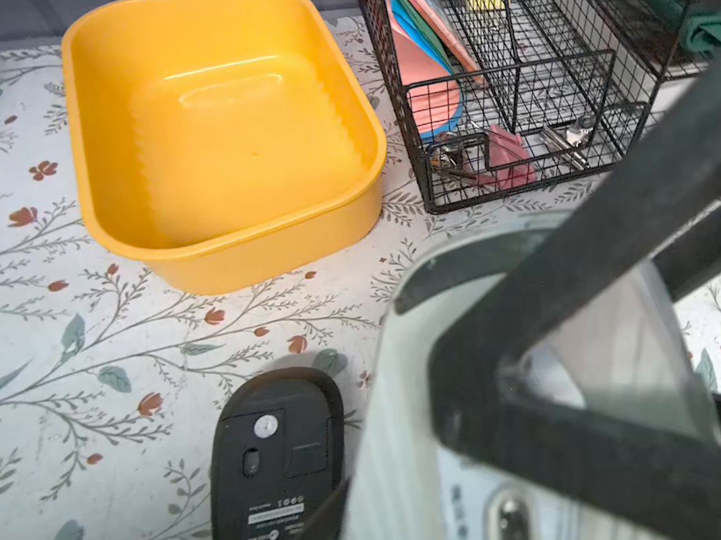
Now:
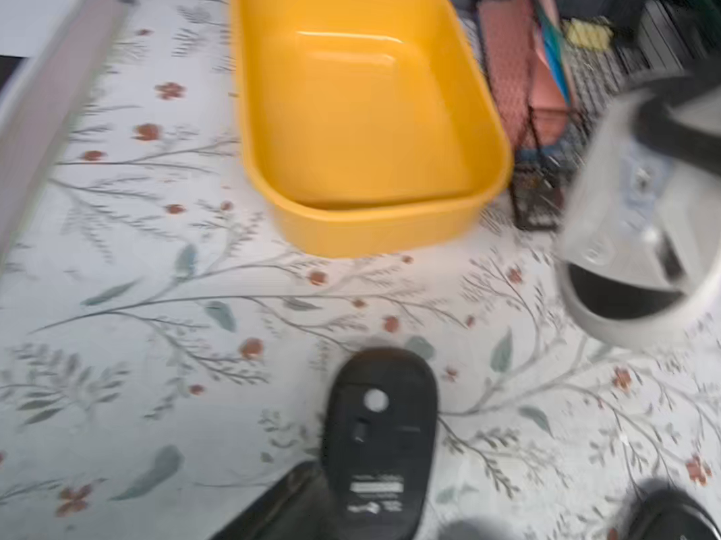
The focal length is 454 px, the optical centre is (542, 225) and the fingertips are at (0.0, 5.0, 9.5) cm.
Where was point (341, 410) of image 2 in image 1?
[229, 445]
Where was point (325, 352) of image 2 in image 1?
[228, 389]
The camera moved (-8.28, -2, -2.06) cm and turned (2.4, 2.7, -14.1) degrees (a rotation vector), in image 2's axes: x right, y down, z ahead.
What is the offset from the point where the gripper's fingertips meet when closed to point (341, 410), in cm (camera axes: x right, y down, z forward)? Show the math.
Match in image 1: (229, 445)
Lens distortion: small
With the camera's turn undone = (229, 445) rotated by (-2.4, -2.7, 14.1) degrees = (140, 387)
Disparity in x = 140 - 341 = -201 px
Pixels from centre = 140 - 542 = -402 px
Depth = (focal length * move right - pixels from centre * move ahead) / disparity = (454 * (-8.28) - (-402) * (-2.06)) / (-201) = (-3759.12 - 828.12) / (-201) = -4587.24 / (-201) = 22.8 cm
Right of the camera: about -10.1 cm
Down from the camera: about 8.7 cm
From the fingertips = (right, down, depth) - fingertips = (-10.1, 8.7, 22.8) - (0.0, 5.0, 9.5) = (-10.1, 3.7, 13.3) cm
Between the fingers? no
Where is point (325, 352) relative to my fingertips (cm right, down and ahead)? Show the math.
Match in image 1: (228, 389)
Lens distortion: small
With the camera's turn undone = (228, 389) rotated by (-2.4, -2.7, 14.1) degrees = (156, 328)
Disparity in x = 156 - 325 = -169 px
Pixels from centre = 156 - 542 = -386 px
Depth = (focal length * move right - pixels from centre * move ahead) / disparity = (454 * (-8.28) - (-386) * (-2.06)) / (-169) = (-3759.12 - 795.16) / (-169) = -4554.28 / (-169) = 26.9 cm
Right of the camera: about -12.9 cm
Down from the camera: about 7.1 cm
From the fingertips = (right, down, depth) - fingertips = (-12.9, 7.1, 26.9) - (0.0, 5.0, 9.5) = (-12.9, 2.1, 17.4) cm
Between the fingers? no
